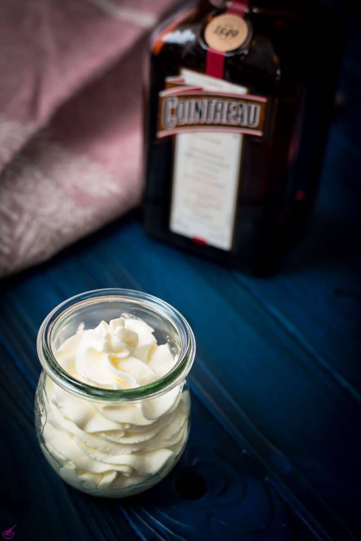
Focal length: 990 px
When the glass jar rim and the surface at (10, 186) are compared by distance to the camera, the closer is the glass jar rim.
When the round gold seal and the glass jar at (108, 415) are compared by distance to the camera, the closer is the glass jar.
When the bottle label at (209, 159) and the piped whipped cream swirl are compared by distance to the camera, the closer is the piped whipped cream swirl.
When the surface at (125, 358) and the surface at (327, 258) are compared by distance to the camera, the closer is the surface at (125, 358).
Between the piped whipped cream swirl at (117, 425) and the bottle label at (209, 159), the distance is 22.3 cm.
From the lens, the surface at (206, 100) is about 59.0 cm away.
